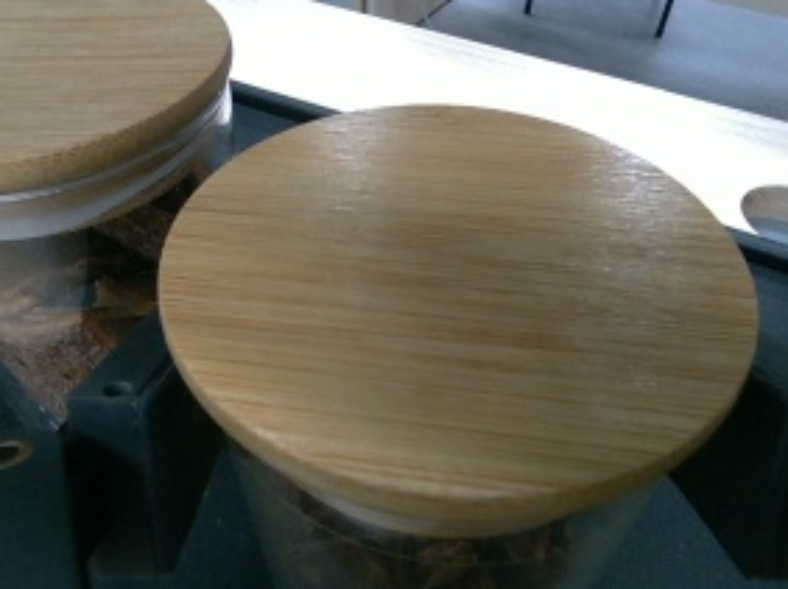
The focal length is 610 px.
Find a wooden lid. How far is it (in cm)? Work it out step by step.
Position in the image: (459, 314)
Edges: (163, 321), (755, 321)
Size in pixels = 755 - 163 = 592 px
True size ≈ 5.7 cm
Depth = focal length × true size / size in pixels = 610 × 5.7 / 592 = 5.9 cm
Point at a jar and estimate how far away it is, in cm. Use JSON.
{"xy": [12, 113], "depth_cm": 8.8}
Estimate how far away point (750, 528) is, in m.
0.071
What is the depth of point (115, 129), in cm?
8.5
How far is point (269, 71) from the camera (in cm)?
30.6
